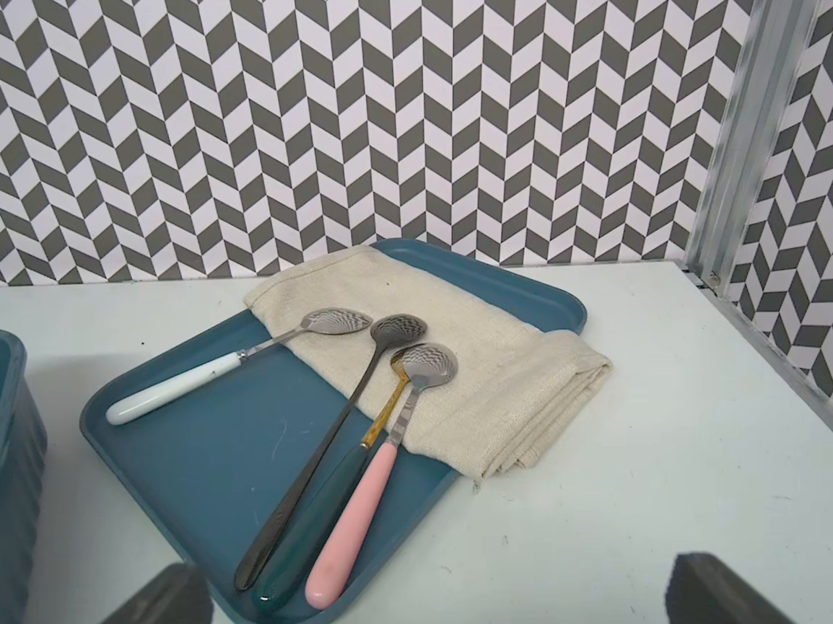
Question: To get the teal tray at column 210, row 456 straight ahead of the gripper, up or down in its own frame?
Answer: Down

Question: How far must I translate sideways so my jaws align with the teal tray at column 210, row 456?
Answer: Left by 4.3 in

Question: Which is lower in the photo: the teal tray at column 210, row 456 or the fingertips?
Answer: The fingertips

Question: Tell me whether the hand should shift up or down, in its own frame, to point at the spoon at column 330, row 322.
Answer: Down

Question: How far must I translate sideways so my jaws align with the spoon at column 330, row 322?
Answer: Left by 1.8 in

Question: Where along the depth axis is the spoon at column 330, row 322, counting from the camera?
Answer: Approx. 15.2 in

